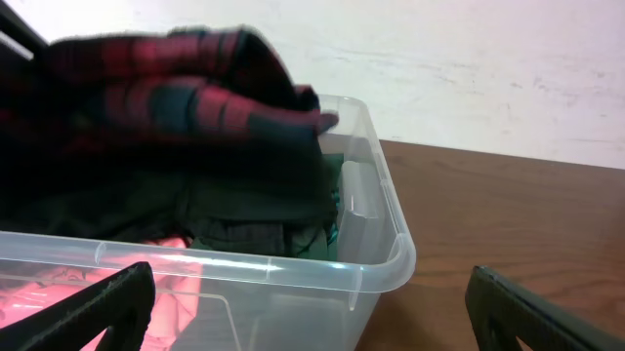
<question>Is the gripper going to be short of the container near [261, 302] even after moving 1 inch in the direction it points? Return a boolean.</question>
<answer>True</answer>
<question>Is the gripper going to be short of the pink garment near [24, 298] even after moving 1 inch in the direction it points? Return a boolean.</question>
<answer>True</answer>
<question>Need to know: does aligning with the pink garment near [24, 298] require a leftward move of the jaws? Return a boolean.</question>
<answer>True</answer>
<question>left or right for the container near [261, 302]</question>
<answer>Left</answer>
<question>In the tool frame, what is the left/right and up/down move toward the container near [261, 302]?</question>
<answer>Left 0.027 m, down 0.064 m</answer>
